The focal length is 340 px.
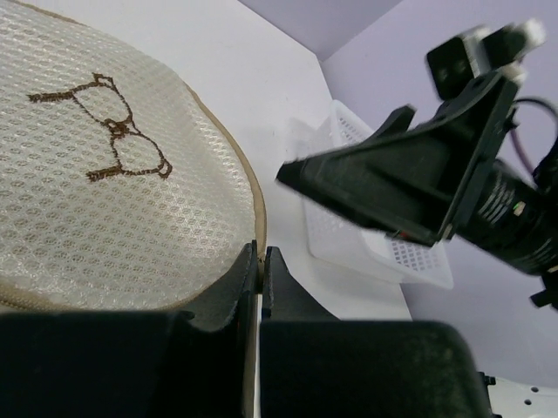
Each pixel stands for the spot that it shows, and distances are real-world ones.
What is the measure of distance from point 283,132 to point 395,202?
425mm

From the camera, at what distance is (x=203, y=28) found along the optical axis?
0.53m

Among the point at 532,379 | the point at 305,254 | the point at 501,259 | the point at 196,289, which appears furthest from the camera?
the point at 532,379

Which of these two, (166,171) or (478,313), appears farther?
(478,313)

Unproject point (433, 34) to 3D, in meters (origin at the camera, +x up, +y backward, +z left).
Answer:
(0.381, -0.726, -0.335)

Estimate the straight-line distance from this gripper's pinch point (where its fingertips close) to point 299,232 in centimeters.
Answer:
36.0

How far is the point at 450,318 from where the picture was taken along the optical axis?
0.70 metres

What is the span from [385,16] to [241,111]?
515 millimetres

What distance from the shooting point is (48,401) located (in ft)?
0.09

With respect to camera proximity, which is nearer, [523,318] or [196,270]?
[196,270]

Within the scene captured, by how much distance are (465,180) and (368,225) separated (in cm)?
7.4

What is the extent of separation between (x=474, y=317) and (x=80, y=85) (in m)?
0.75

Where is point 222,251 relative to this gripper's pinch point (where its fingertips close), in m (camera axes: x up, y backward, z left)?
(0.000, -0.001, 0.018)

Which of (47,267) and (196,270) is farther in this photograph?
(196,270)

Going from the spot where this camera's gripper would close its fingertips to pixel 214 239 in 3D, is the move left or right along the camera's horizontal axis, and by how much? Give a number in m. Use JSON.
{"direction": "left", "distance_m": 0.022}

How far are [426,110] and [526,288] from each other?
1.315 feet

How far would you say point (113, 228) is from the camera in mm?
135

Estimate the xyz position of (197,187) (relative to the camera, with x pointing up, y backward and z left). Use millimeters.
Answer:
(11, -158, 37)

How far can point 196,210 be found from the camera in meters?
0.15

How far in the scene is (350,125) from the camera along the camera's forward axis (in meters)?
0.58

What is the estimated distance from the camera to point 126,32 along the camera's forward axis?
39.9 cm

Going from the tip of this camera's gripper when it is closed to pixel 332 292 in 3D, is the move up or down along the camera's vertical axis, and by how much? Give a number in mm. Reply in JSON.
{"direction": "down", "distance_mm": 104}

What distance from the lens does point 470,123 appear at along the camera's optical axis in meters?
0.18

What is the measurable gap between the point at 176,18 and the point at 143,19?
0.223 feet

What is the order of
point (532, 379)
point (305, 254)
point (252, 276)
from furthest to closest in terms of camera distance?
point (532, 379)
point (305, 254)
point (252, 276)

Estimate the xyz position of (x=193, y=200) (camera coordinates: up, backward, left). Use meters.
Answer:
(0.005, -0.154, 0.038)

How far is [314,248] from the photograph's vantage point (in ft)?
1.62
